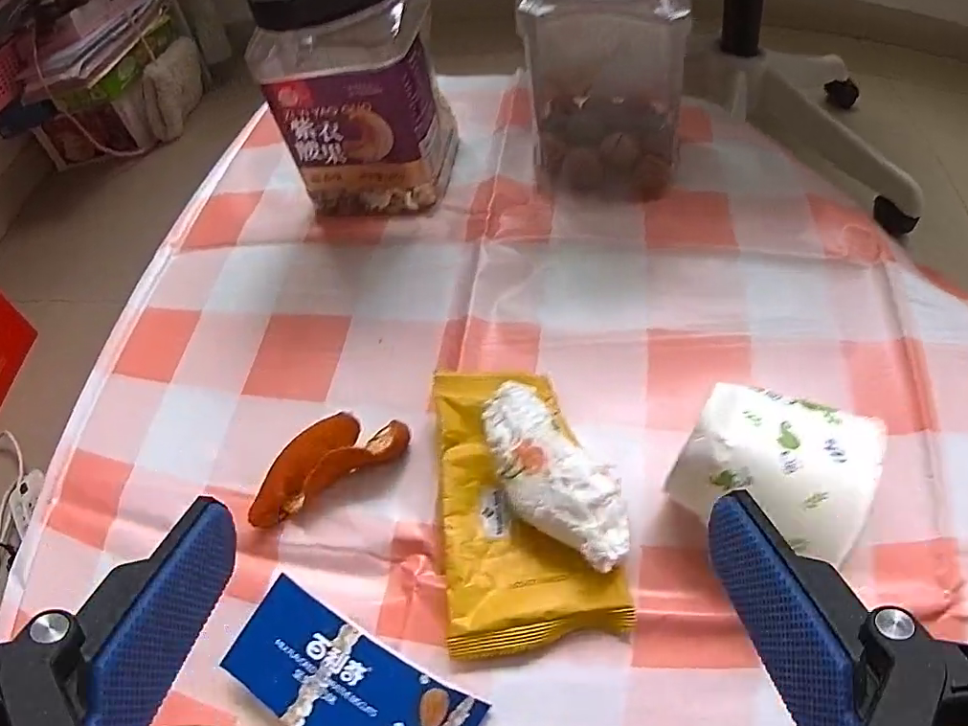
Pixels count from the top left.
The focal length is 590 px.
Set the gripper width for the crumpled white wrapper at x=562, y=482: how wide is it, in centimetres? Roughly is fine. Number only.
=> 4
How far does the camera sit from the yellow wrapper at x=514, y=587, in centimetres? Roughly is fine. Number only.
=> 23
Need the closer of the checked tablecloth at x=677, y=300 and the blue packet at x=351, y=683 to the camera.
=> blue packet
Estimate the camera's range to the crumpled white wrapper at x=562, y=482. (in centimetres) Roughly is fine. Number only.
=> 23
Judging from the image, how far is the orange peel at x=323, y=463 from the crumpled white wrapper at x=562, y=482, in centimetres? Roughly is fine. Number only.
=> 11
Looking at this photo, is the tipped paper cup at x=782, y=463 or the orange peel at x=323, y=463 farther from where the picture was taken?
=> orange peel
